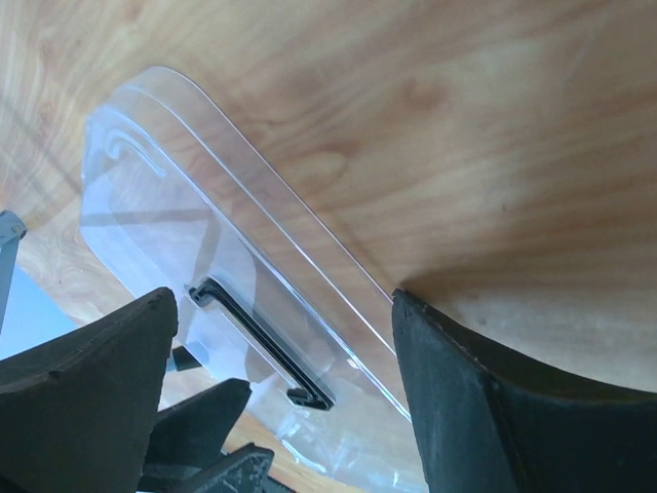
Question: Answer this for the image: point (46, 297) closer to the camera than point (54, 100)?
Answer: no

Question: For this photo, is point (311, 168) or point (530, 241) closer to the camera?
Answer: point (530, 241)

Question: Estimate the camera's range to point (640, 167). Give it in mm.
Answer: about 83 millimeters

